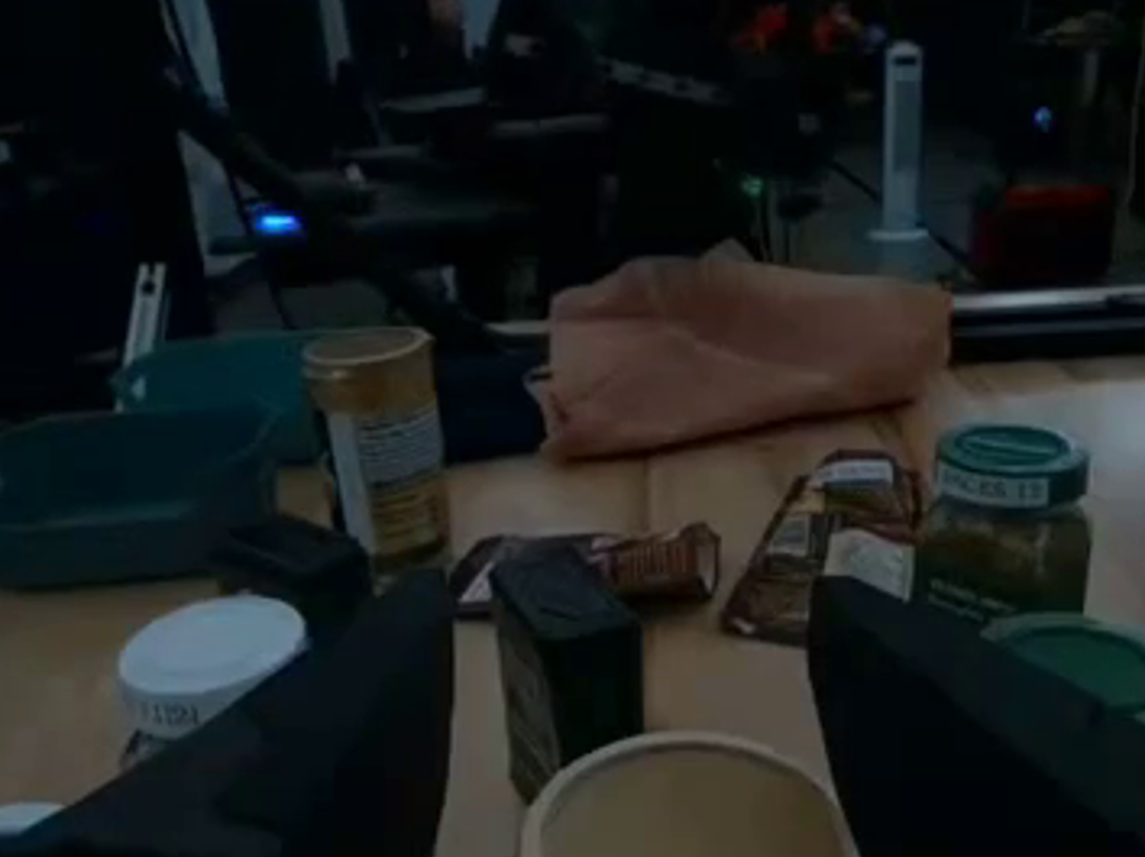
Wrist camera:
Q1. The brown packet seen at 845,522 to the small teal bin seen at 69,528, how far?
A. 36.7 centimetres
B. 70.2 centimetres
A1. A. 36.7 centimetres

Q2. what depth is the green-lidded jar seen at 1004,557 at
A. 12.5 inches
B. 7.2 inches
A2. A. 12.5 inches

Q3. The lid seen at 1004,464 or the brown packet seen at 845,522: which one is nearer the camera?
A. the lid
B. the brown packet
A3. A. the lid

